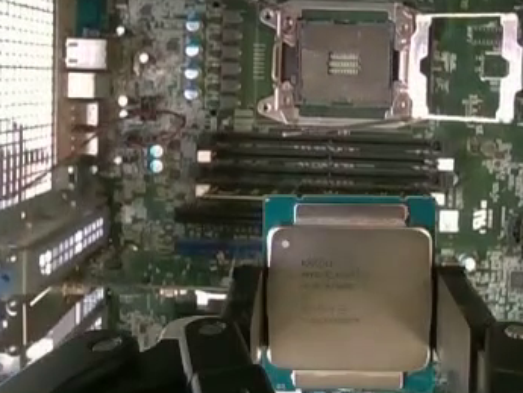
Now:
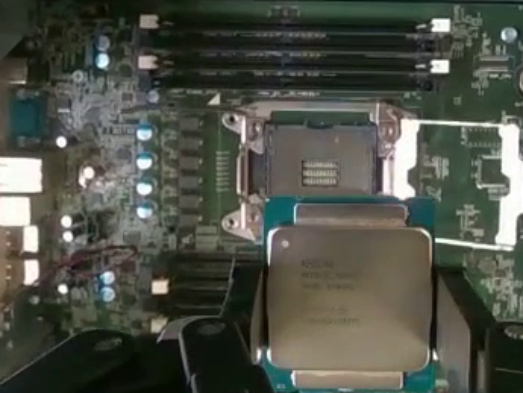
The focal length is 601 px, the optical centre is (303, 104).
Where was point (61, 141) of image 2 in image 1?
[120, 31]
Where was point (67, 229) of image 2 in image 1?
[123, 108]
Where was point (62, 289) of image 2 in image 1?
[117, 160]
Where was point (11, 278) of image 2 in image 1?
[74, 148]
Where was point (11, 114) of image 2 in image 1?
[77, 6]
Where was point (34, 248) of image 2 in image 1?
[94, 123]
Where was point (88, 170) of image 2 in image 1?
[143, 56]
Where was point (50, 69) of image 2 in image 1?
out of view
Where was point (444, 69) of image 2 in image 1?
out of view
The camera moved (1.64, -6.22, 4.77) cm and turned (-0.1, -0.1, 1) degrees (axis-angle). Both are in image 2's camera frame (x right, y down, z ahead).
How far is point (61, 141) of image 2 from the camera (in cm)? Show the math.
Same point in image 1: (120, 31)
Lens distortion: small
Without the rotation = (120, 31) rotated by (0.1, 0.1, -1) degrees = (120, 33)
Parallax in y = 33 - 141 = -108 px
Pixels from centre = 33 - 104 = -71 px
Depth = (focal length × move down - pixels from centre × move ahead) / parallax = (601 × (-6.22) - (-71) × 4.77) / (-108) = (-3738.22 - (-338.67)) / (-108) = -3399.55 / (-108) = 31.5 cm
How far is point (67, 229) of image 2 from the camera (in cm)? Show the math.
Same point in image 1: (123, 108)
Lens distortion: small
Without the rotation = (123, 108) rotated by (0.1, 0.1, -1) degrees = (124, 110)
Parallax in y = 110 - 229 = -119 px
Pixels from centre = 110 - 104 = 6 px
Depth = (focal length × move down - pixels from centre × move ahead) / parallax = (601 × (-6.22) - 6 × 4.77) / (-119) = (-3738.22 - 28.62) / (-119) = -3766.84 / (-119) = 31.7 cm
